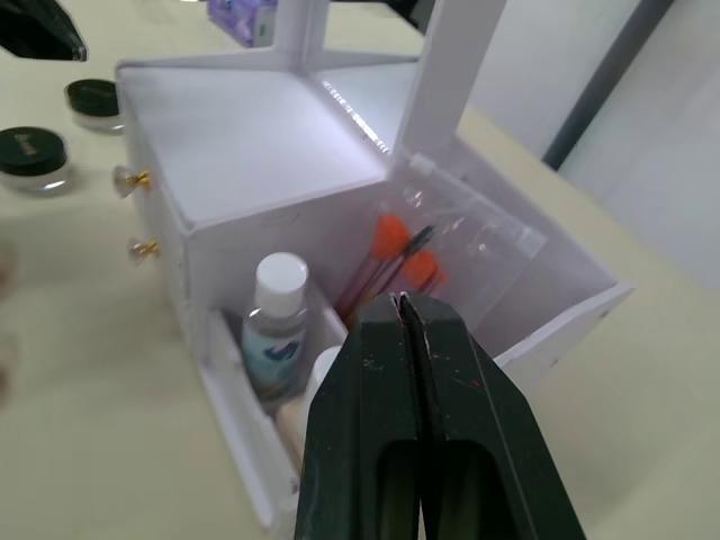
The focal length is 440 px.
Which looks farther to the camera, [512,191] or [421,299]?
[512,191]

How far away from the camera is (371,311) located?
0.261 ft

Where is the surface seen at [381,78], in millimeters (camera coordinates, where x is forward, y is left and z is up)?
(349, -15, 150)

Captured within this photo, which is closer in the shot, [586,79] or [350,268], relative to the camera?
[350,268]

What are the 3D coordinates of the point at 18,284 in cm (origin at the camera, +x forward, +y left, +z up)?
(28.9, 22.8, -1.0)

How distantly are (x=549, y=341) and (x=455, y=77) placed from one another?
0.425ft

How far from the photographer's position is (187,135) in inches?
9.66

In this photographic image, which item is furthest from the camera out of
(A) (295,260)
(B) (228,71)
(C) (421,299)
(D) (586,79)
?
(D) (586,79)

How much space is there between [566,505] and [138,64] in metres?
0.32

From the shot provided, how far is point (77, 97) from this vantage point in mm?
408

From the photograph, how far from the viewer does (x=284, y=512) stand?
0.18 metres

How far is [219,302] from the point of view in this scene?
234 mm

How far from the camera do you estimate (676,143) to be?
612mm

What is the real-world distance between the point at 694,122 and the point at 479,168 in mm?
510

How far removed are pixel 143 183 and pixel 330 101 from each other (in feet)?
0.45

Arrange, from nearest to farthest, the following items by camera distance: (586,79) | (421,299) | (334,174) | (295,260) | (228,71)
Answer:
(421,299) < (295,260) < (334,174) < (228,71) < (586,79)

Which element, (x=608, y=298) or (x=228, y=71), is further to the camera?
(x=228, y=71)

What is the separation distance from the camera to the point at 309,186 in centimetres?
23.5

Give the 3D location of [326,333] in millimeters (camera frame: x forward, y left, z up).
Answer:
(237, 19, -35)

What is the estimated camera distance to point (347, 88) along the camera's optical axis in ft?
1.05

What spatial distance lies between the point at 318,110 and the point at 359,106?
0.03 metres

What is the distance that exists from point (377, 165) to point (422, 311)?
19.6 centimetres

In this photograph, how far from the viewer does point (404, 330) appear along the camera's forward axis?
76 millimetres
